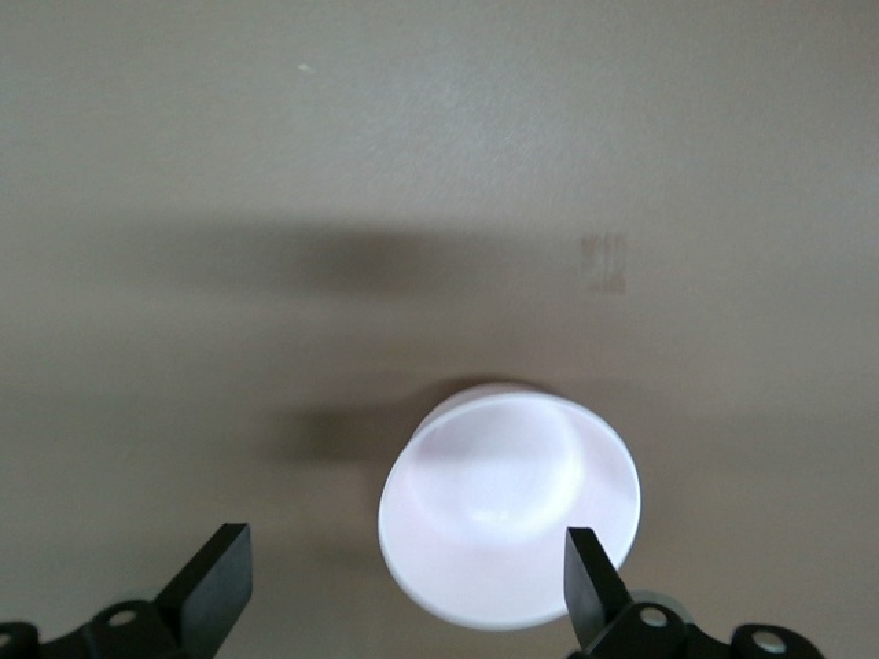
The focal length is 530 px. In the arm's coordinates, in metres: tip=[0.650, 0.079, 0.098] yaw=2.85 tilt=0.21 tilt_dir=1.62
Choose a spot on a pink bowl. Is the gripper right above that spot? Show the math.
Pink bowl: pixel (508, 507)
Going straight down, the gripper lands at: (407, 400)
Error right in the picture: about 0.052 m
Error up in the picture: about -0.061 m
Picture right, in the arm's axes = (cos(yaw), sin(yaw)) = (cos(2.85), sin(2.85)) = (-0.958, 0.287)
Picture up, in the arm's axes = (-sin(yaw), cos(yaw)) = (-0.287, -0.958)
Move = error right * picture right + error up * picture up = 0.052 * (-0.958, 0.287) + (-0.061) * (-0.287, -0.958) = (-0.032, 0.073) m
New position = tip + move = (0.650, 0.079) + (-0.032, 0.073) = (0.618, 0.152) m
Length of the move = sqrt((-0.032)^2 + 0.073^2) = 0.080 m
Lined up (within 0.02 m)? 0.080 >= 0.02, so no
